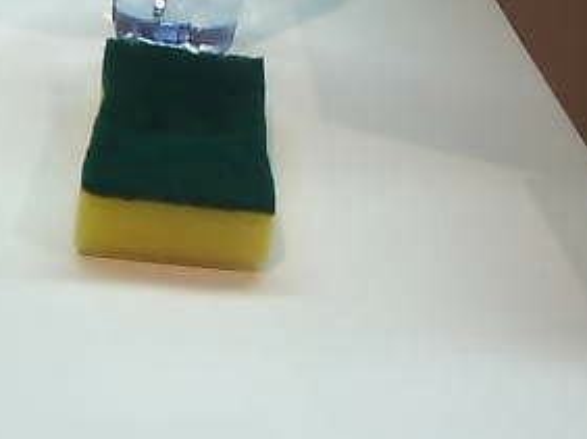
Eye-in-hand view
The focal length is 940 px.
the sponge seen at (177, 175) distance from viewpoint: 34 centimetres
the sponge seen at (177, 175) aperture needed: 7 centimetres
